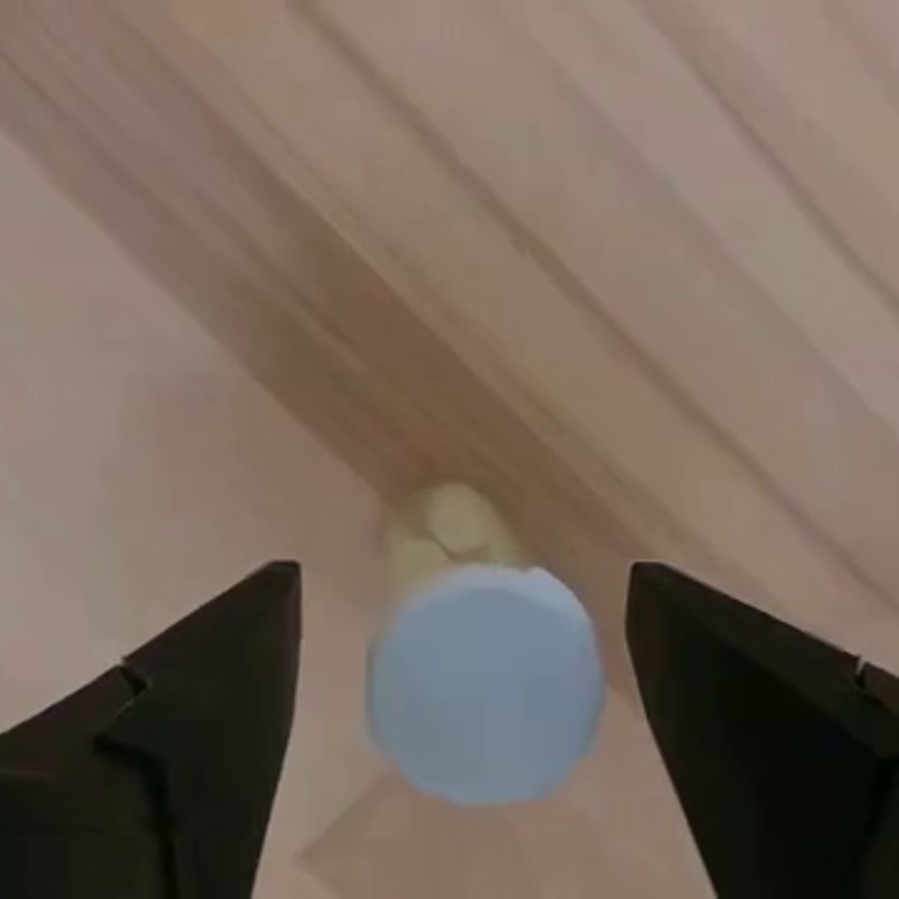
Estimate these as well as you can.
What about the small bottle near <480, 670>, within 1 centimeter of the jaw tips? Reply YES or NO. NO
